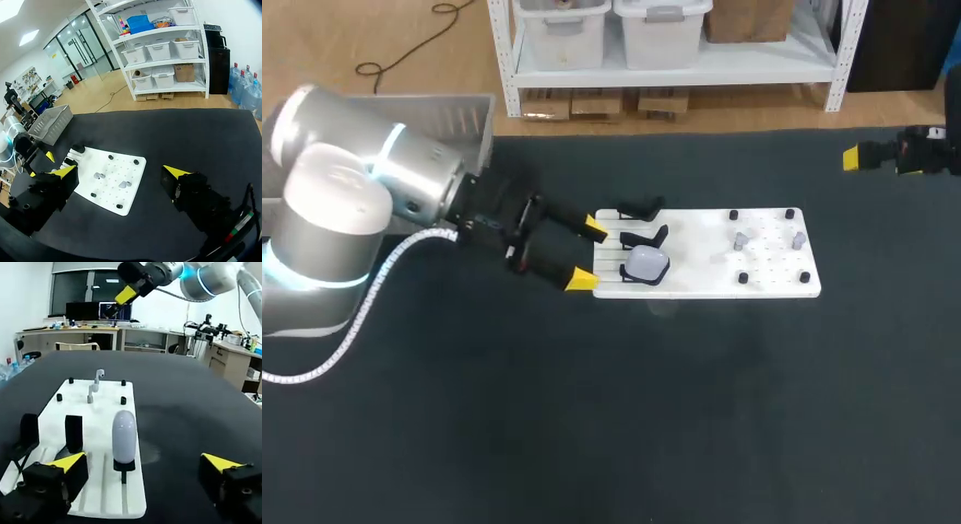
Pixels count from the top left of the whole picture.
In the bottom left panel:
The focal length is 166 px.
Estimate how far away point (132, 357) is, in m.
0.63
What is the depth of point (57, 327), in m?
2.02
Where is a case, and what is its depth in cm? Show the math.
Position in the image: (124, 436)
Endpoints: (112, 440), (136, 440)
Size in pixels = 136 − 112 = 24 px
Actual size ≈ 2.2 cm
Distance = focal length × actual size ÷ size in pixels = 166 × 2.2 ÷ 24 = 15.2 cm
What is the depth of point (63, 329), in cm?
198.0
